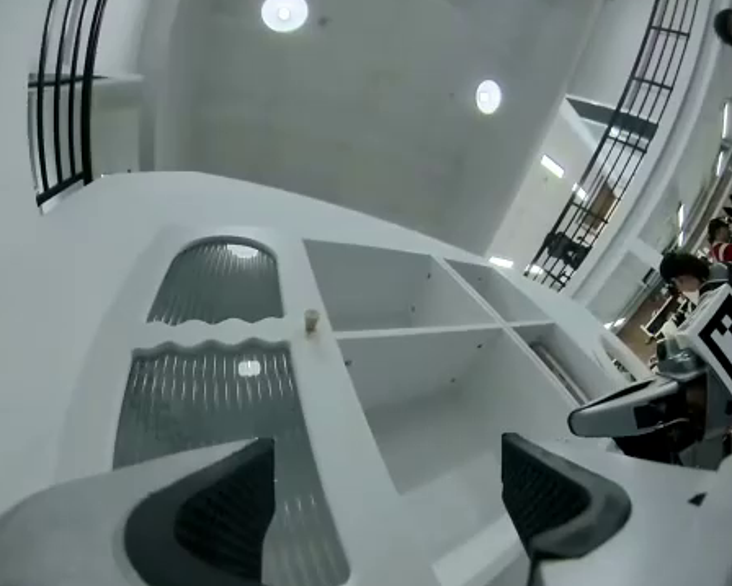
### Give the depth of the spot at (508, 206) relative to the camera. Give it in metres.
About 5.048 metres from the camera.

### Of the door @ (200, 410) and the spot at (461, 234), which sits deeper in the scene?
The more distant is the spot at (461, 234).

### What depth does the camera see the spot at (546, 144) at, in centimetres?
The spot at (546, 144) sits about 420.0 centimetres away.

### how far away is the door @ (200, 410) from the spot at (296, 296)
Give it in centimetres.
It comes to 20.7 centimetres.

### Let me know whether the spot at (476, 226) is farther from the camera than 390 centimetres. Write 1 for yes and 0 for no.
1

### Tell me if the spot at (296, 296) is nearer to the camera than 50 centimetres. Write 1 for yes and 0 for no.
1

